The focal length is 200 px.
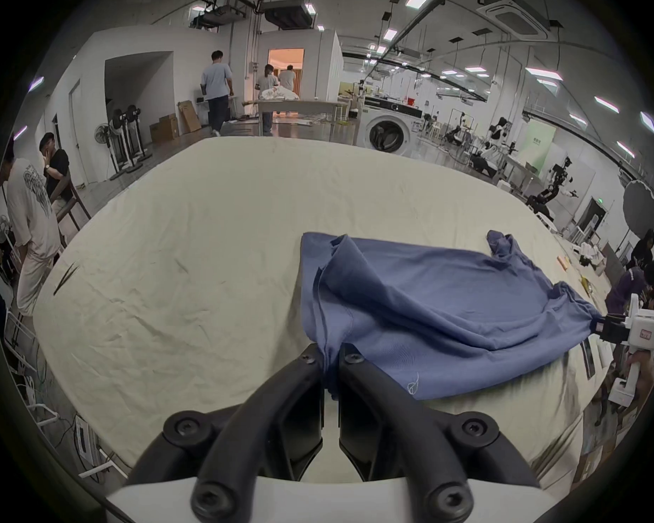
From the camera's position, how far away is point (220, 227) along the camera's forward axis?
343mm

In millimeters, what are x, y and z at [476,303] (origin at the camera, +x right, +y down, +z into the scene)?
(196, 56, 211)

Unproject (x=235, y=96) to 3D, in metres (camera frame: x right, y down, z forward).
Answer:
(-2.701, -4.751, 4.074)

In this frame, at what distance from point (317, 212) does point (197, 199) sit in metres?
0.292

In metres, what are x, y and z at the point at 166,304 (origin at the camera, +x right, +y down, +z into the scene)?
(-0.228, 0.062, 0.222)

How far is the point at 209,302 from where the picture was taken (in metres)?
0.240

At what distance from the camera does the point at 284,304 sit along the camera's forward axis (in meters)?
0.256

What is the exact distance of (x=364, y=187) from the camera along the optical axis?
1.690 feet

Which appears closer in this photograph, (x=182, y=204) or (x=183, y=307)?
(x=183, y=307)

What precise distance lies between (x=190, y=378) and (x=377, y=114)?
2.076 m

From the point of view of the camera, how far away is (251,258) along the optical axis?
11.91 inches

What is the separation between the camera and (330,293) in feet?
0.623

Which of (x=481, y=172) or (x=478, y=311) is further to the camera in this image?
(x=481, y=172)

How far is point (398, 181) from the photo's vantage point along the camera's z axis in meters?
0.585

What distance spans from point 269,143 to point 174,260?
2.230 feet

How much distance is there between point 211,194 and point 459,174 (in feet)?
3.530

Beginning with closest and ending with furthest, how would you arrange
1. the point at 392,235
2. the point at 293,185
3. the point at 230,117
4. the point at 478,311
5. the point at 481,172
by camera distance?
the point at 478,311 → the point at 392,235 → the point at 293,185 → the point at 481,172 → the point at 230,117

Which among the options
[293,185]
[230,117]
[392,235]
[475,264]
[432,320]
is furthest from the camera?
[230,117]

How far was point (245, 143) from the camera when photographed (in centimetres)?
72.9

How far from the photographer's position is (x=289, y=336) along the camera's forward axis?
22.7cm

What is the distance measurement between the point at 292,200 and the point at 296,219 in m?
0.070

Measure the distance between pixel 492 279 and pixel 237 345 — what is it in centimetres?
37.7
